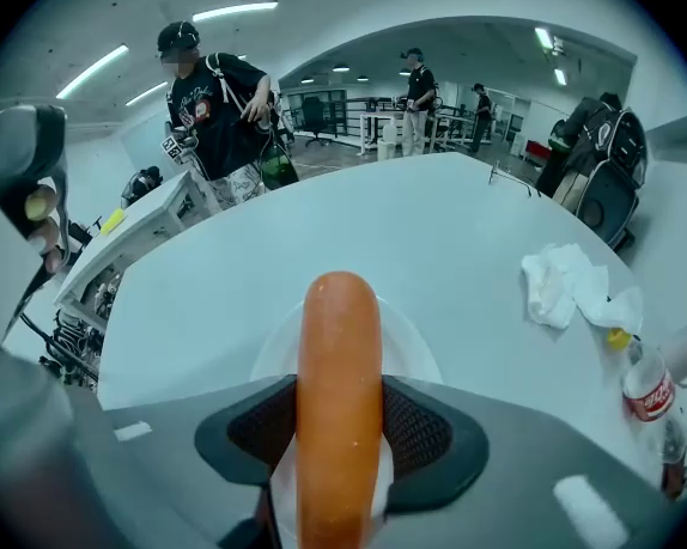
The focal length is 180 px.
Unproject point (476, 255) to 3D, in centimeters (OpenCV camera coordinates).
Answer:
(15.2, -2.3, 18.1)

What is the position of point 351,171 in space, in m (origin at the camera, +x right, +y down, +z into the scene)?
(0.017, -0.220, 0.362)

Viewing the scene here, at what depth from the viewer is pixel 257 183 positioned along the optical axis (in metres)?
0.817

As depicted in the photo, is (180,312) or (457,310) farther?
(180,312)

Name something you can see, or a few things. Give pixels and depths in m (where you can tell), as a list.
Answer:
- small white plate (407, 333)
- orange sausage (341, 394): 0.081 m

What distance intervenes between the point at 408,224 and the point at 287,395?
0.222 meters

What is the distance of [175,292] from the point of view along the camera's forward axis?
0.185 m

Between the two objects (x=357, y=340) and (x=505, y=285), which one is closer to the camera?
(x=357, y=340)

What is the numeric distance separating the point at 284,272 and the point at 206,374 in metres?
0.123

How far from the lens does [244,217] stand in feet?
0.908

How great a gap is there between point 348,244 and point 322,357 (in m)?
0.141

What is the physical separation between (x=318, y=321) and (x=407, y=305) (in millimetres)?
87

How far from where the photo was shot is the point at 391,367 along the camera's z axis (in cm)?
12.7

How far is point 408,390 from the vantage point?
77 mm

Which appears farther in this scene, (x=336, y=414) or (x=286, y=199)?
(x=286, y=199)

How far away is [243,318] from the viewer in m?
0.155

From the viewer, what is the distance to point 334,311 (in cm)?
9.5

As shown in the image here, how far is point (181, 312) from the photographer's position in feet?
0.537
